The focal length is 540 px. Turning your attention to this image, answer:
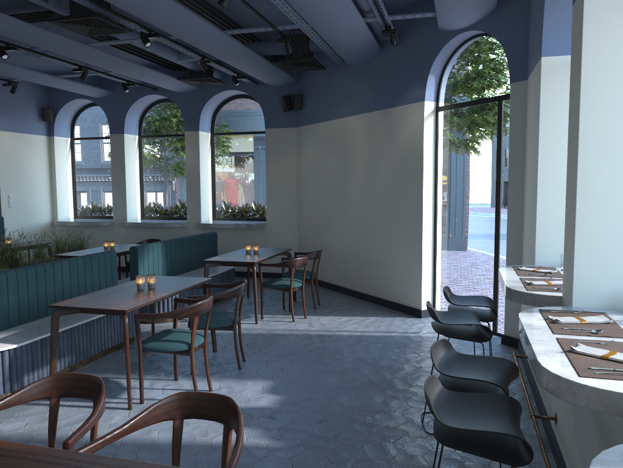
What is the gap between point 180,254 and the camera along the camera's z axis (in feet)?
24.5

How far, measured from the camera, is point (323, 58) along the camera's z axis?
853 centimetres

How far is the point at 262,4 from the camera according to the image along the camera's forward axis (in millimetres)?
6682

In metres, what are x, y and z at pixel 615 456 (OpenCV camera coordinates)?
(0.75, 0.55, 1.33)

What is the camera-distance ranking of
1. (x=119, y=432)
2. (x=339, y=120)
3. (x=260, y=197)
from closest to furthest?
(x=119, y=432)
(x=339, y=120)
(x=260, y=197)

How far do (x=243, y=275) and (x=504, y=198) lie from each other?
5.41 meters

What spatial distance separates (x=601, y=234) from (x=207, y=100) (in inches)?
321

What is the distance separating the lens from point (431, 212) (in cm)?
675

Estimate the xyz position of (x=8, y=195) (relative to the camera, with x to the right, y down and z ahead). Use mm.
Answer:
(-5548, -696, 9870)

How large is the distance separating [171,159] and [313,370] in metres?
6.99

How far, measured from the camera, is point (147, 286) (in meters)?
4.94

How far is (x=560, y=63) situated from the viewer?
4.29m

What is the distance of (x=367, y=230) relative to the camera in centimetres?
774

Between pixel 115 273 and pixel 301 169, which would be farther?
pixel 301 169

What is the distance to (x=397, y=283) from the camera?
7.18 m

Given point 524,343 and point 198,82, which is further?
point 198,82

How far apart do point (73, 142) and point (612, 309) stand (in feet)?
35.7

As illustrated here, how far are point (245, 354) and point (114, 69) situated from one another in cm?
497

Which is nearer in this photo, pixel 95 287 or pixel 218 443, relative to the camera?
pixel 218 443

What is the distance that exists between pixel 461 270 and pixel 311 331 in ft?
6.36

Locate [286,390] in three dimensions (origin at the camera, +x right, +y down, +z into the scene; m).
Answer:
(-0.21, 1.28, 4.42)

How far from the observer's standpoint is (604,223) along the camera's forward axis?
2866 millimetres

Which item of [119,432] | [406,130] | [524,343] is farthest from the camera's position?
[406,130]
